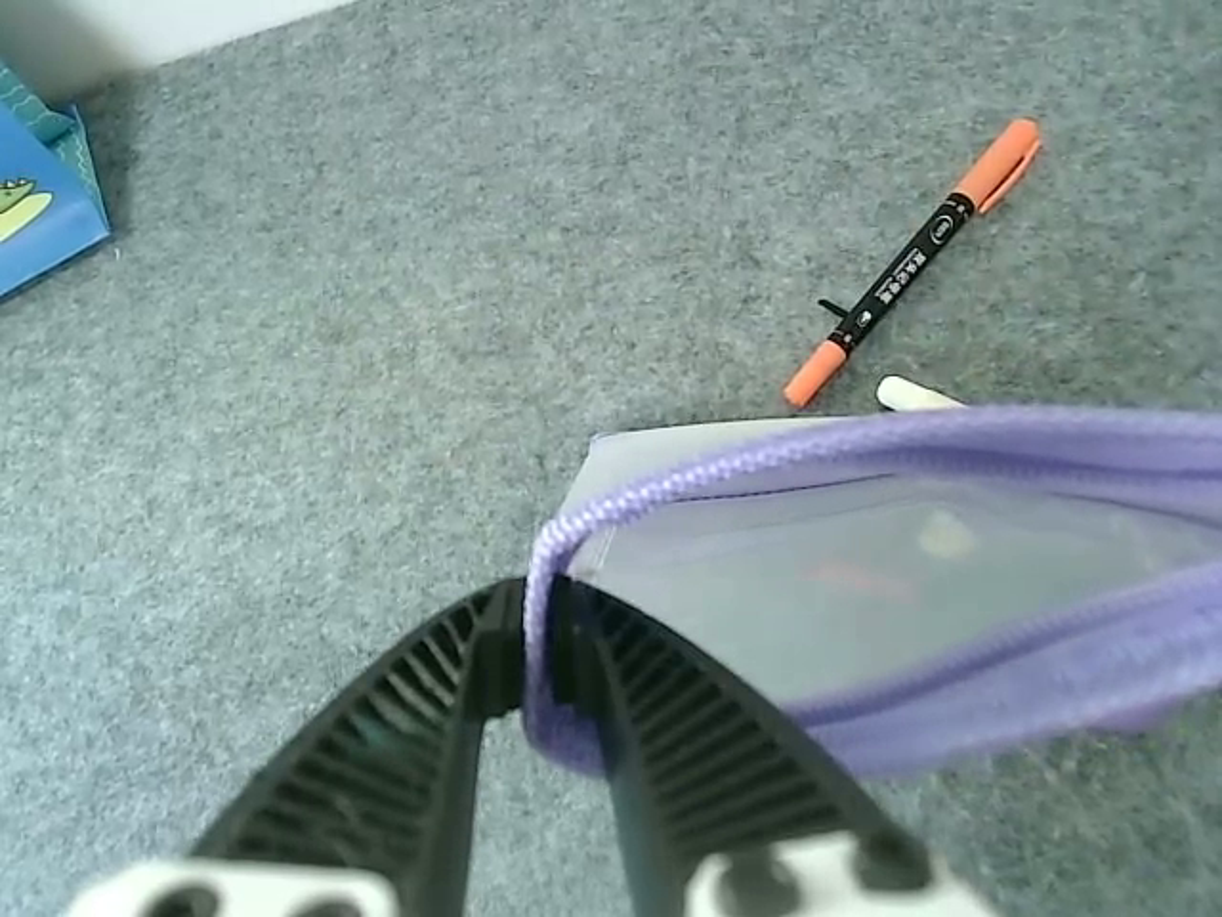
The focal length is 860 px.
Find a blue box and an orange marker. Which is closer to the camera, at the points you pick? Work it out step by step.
Blue box: pixel (52, 211), depth ≈ 30.3 cm
Orange marker: pixel (1003, 163), depth ≈ 27.4 cm
Comparison: 27.4 < 30.3
Closer to the camera: orange marker
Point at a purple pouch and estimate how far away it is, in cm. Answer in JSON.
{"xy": [944, 583], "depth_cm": 23.9}
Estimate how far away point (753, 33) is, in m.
0.292
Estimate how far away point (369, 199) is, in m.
0.299
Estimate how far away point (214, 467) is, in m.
0.293
